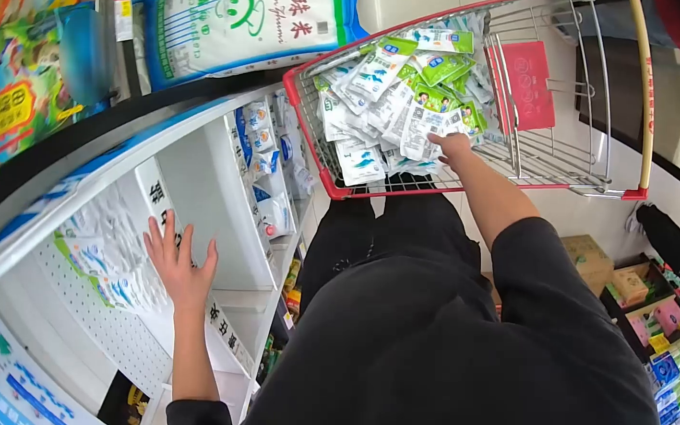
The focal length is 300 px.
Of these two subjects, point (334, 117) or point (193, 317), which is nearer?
point (193, 317)

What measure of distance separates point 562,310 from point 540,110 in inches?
23.03

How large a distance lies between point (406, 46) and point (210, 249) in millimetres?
629

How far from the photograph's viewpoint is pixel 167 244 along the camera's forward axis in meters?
0.42

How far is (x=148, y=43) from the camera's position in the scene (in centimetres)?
63.9

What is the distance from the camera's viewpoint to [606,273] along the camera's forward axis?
1.24 m

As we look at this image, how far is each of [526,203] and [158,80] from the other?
945mm

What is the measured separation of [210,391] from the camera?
16.05 inches

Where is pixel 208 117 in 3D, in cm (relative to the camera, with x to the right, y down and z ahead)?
(-29.1, -21.1, 57.9)

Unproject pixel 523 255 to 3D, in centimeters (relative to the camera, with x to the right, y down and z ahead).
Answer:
(21.1, 4.7, 29.0)

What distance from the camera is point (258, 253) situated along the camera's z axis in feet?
2.80

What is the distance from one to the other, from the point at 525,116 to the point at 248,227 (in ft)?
2.62

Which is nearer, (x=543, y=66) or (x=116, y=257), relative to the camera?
(x=116, y=257)

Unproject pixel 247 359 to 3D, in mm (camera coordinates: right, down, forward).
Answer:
(-237, 361, 644)

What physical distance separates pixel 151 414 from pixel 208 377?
1.316 feet

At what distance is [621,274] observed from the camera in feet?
4.68

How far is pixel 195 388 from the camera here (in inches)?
15.45

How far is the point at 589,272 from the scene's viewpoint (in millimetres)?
1240

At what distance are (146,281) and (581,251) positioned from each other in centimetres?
199.7

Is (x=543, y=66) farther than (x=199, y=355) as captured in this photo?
Yes

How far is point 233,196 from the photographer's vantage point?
30.34 inches
